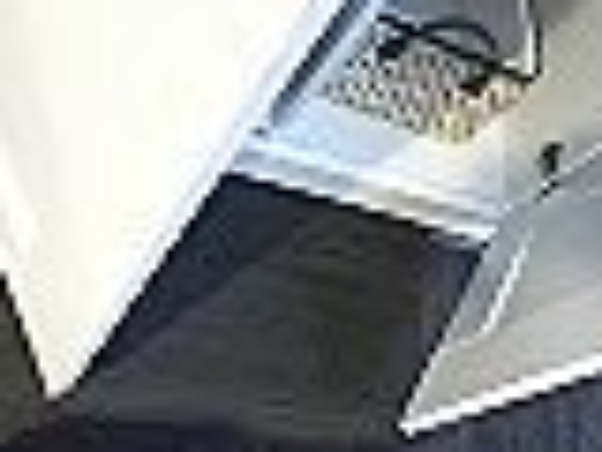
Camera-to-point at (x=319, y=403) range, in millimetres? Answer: approx. 852 millimeters
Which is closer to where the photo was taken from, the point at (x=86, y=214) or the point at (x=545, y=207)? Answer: the point at (x=86, y=214)
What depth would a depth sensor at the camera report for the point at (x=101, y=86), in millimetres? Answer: approx. 388 millimeters
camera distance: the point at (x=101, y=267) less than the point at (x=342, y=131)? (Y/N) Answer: Y
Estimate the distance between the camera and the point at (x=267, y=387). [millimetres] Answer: approx. 831 millimeters
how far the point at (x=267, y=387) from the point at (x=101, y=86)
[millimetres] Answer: approx. 526 millimeters
